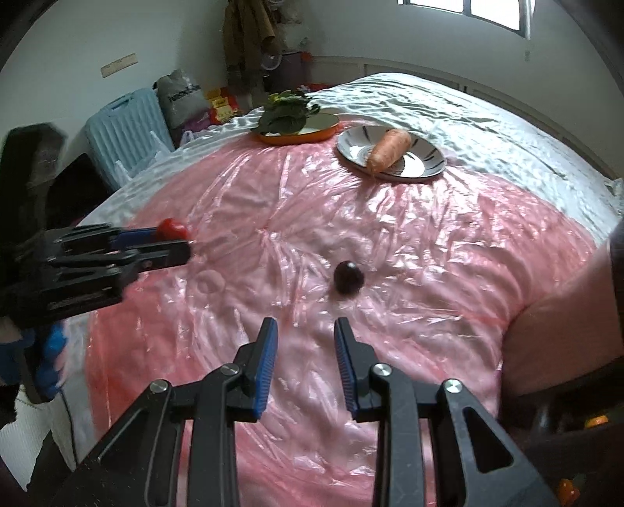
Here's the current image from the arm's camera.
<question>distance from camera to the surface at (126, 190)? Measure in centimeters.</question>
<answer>approx. 38.0 cm</answer>
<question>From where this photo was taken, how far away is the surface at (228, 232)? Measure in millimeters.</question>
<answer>approx. 268 mm</answer>
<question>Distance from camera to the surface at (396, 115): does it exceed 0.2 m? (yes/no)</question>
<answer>yes</answer>
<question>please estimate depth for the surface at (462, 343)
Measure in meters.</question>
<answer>approx. 0.167 m</answer>
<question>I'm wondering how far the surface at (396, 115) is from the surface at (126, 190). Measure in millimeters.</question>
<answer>approx. 631 mm</answer>
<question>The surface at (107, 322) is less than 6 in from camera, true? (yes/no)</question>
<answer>no</answer>
